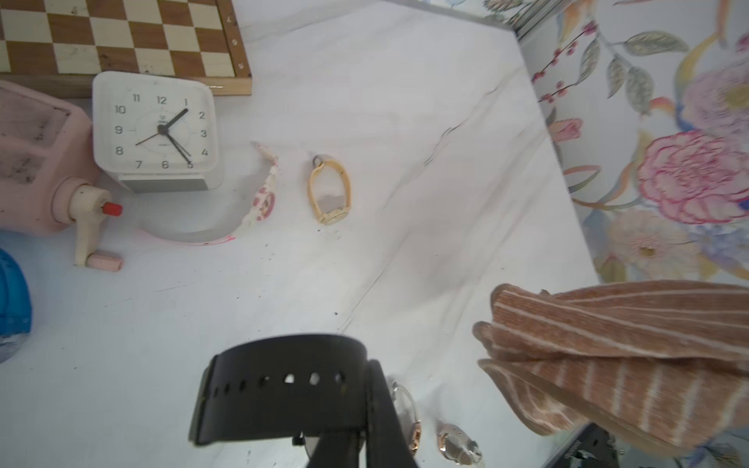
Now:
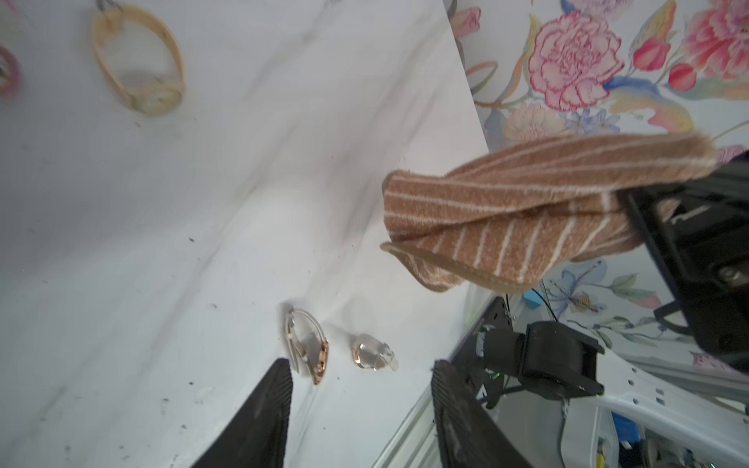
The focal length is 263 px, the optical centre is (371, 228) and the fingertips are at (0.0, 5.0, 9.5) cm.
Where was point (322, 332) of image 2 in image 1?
[415, 411]
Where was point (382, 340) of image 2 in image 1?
[471, 437]
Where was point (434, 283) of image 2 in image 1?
[536, 421]
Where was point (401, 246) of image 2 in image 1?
[510, 367]
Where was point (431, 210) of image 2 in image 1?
[553, 333]
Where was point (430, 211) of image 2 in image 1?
[551, 335]
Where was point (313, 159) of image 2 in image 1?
[422, 256]
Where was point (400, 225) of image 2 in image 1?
[510, 341]
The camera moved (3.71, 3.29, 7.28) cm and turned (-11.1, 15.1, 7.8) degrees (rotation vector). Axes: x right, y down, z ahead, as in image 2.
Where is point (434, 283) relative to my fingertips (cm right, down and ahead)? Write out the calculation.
Same point in image 1: (536, 421)
Lens distortion: small, but non-square pixels can throw off triangulation
Depth ≈ 18.3 cm
Right of the camera ≈ 4.4 cm
Down from the camera ≈ 3.6 cm
From the fingertips = (right, down, depth) − fingertips = (4.4, 3.6, 18.3) − (0.0, 5.0, 9.5) = (4.4, -1.4, 8.8) cm
Would the fingertips close on that exact spot? no
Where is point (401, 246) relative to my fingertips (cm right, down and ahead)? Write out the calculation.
Same point in image 1: (510, 367)
Lens distortion: small, but non-square pixels can throw off triangulation
Depth ≈ 16.9 cm
Right of the camera = (x − centre x) × depth ÷ focal length = (401 − 371) × 16.9 ÷ 263 = 1.9 cm
Down from the camera = (y − centre y) × depth ÷ focal length = (246 − 228) × 16.9 ÷ 263 = 1.2 cm
From the fingertips = (right, down, depth) − fingertips = (1.9, 1.2, 16.9) − (0.0, 5.0, 9.5) = (1.9, -3.8, 7.4) cm
Would the fingertips close on that exact spot? no
